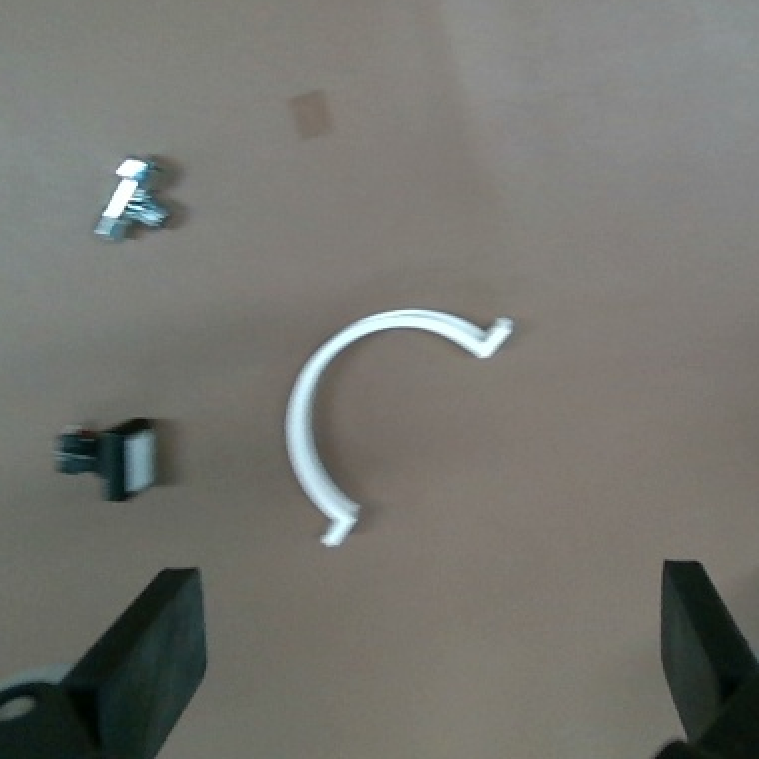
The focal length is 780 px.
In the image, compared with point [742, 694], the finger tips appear higher.
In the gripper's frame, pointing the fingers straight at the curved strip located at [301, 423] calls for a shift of 0.117m left and 0.065m down.
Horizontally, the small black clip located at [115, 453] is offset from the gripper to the left.
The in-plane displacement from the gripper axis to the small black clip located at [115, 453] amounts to 0.238m left and 0.080m down.
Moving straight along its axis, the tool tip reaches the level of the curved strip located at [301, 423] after 0.369m.
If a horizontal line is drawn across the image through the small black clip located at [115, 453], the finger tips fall below it.
